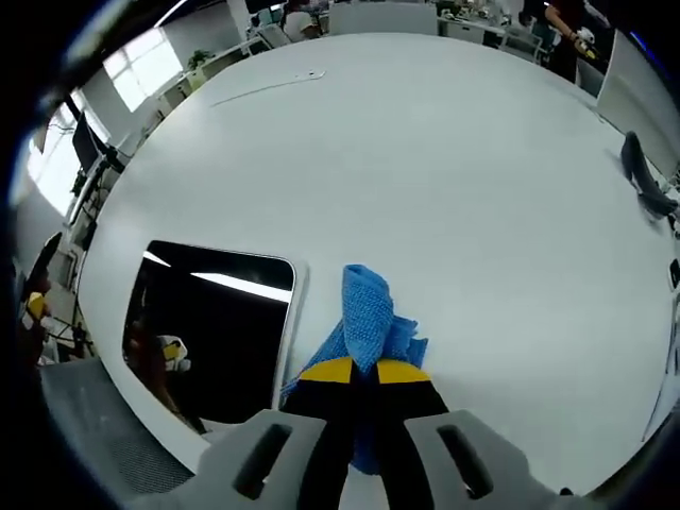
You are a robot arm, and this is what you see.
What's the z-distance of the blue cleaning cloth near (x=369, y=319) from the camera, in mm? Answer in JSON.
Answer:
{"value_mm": 104}
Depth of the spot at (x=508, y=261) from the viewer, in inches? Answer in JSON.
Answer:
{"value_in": 5.3}
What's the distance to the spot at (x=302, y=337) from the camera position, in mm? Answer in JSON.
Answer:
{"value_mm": 133}
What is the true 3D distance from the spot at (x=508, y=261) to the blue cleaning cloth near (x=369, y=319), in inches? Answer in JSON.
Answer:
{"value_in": 4.4}
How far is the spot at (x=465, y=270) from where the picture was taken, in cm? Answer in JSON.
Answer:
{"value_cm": 13.7}
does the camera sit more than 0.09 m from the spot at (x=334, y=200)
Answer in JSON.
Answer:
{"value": true}
